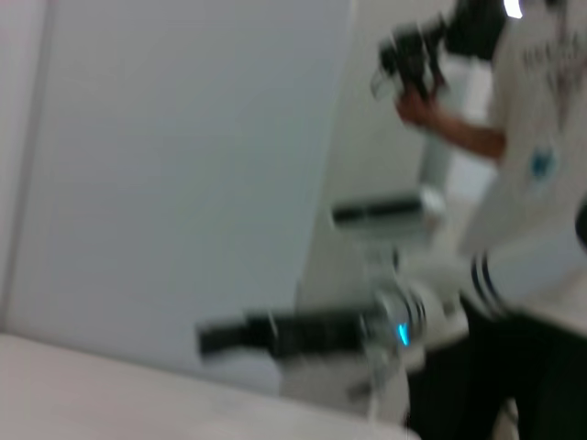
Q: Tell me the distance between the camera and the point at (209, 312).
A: The range from the camera to the point at (209, 312) is 783 millimeters.
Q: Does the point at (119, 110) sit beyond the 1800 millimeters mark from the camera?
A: no
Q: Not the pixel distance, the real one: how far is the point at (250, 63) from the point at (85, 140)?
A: Taking depth into account, the point at (250, 63) and the point at (85, 140) are 250 millimeters apart.
